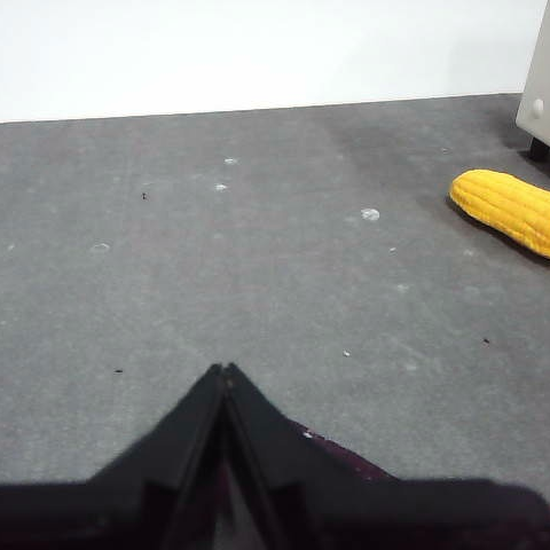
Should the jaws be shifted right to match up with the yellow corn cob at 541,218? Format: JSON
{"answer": true}
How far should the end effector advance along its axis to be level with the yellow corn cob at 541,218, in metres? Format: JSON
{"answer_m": 0.255}
